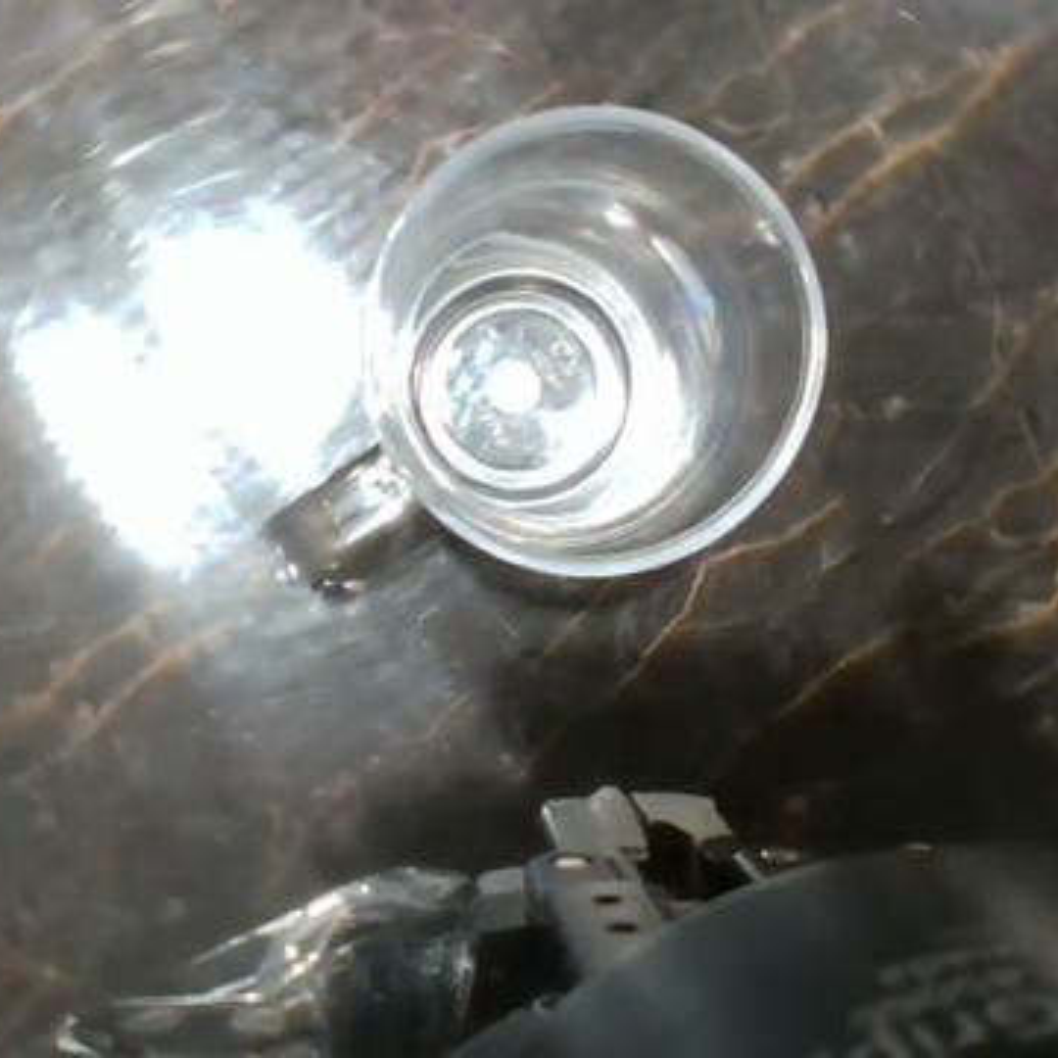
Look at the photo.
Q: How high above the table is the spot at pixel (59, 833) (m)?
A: 0.000
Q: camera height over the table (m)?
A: 0.388
